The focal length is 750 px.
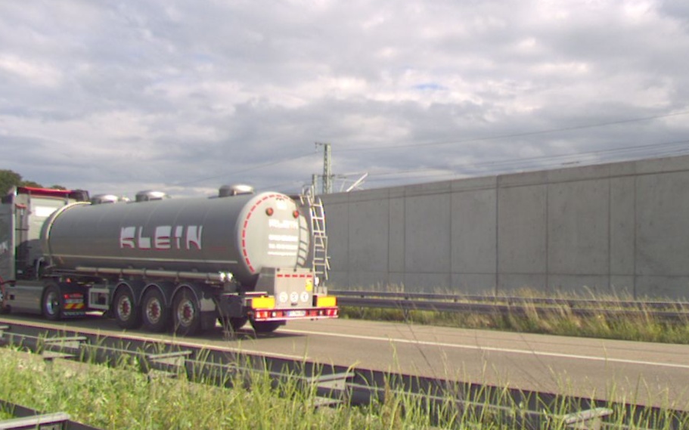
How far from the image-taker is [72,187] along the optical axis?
23006mm

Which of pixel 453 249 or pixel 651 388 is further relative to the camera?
pixel 453 249

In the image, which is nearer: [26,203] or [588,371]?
[588,371]

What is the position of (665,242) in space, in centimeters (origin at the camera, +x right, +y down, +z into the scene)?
(1037, 89, 2386)

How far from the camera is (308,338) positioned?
57.0 feet

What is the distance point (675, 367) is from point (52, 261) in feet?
56.6

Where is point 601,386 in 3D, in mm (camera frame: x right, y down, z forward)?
(3435, 2224, 9825)

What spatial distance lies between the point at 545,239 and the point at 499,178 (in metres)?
3.01

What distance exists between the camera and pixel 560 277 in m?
26.4

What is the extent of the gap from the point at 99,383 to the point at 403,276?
73.5 ft

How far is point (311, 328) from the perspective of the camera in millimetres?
17051

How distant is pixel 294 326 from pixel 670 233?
13410 millimetres

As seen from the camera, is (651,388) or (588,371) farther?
(588,371)

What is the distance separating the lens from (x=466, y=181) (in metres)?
29.5

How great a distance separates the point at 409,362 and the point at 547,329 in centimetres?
864

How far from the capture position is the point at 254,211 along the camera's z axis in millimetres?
15898

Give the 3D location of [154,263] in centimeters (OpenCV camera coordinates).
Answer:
(-459, 115, 1848)

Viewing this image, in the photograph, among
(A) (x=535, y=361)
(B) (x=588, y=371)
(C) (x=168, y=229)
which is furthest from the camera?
(C) (x=168, y=229)

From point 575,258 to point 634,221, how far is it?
246 centimetres

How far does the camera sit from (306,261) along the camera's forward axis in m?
14.8

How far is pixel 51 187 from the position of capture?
22555 mm

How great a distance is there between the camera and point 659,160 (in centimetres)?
2419

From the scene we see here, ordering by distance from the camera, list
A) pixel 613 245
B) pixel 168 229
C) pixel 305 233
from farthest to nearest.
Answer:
pixel 613 245 > pixel 168 229 > pixel 305 233
